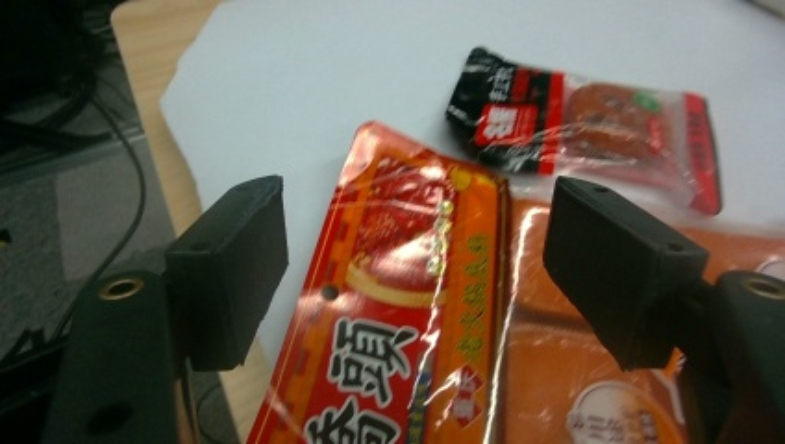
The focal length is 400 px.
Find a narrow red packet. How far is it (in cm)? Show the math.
Pixel: (382, 374)
Edges: (306, 279), (495, 345)
Size in pixels = √((495 - 306)² + (345 - 279)²) = 200 px
True size ≈ 8.3 cm
Distance = focal length × true size / size in pixels = 400 × 8.3 / 200 = 16.6 cm
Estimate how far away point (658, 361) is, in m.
0.08
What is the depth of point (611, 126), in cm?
22.6
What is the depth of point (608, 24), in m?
0.33
